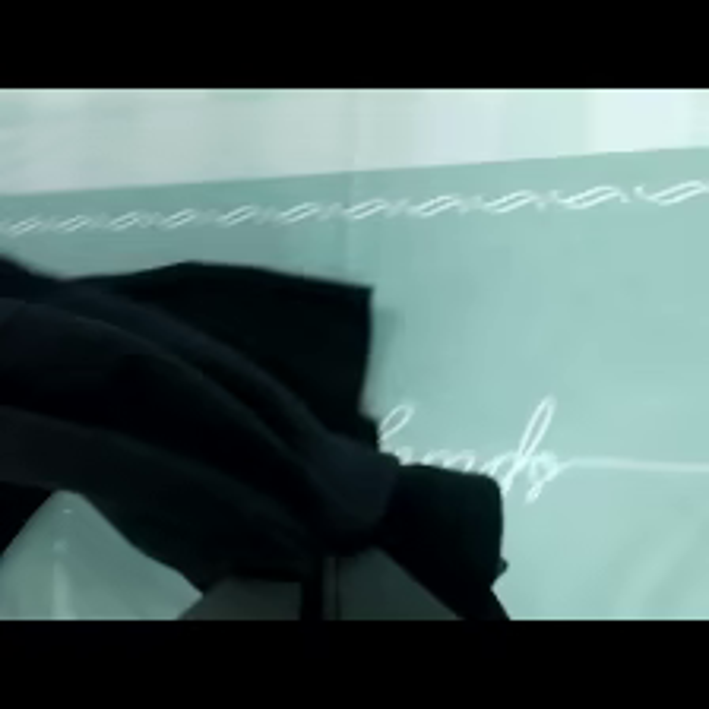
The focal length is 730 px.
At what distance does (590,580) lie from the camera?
335 mm

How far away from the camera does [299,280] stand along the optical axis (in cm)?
38.5

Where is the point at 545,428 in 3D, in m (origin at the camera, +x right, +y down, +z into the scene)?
(0.112, 0.017, 0.343)

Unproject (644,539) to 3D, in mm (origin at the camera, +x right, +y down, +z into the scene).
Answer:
(151, 66, 327)

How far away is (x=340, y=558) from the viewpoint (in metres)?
0.160

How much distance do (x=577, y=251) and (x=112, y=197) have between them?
26.3cm

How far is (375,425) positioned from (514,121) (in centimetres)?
16.4

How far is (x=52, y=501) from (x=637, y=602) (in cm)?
32.5

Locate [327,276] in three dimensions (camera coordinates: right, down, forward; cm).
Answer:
(1.0, -6.2, 38.3)

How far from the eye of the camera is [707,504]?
31.8 centimetres

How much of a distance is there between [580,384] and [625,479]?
0.047 metres

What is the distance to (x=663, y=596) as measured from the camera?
326 millimetres

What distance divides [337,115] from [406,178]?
0.174 feet

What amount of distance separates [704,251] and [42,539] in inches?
15.31

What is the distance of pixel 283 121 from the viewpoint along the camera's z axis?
1.290 feet

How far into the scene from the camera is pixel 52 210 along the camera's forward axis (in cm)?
44.5

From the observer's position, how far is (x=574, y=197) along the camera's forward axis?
342 mm

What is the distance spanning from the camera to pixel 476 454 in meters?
0.354
